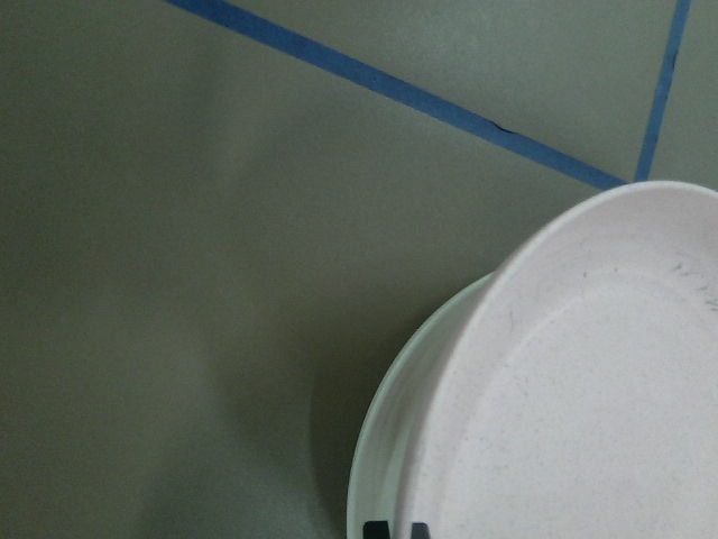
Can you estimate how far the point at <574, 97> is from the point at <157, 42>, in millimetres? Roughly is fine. 205 mm
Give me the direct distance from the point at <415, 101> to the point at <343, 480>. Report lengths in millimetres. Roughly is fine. 179 mm
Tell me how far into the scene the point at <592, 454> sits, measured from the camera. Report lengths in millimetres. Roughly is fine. 200 mm
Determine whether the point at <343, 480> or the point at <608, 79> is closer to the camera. the point at <343, 480>
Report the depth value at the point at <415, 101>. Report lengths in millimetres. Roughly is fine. 243 mm
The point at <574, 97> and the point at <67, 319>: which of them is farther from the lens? the point at <574, 97>
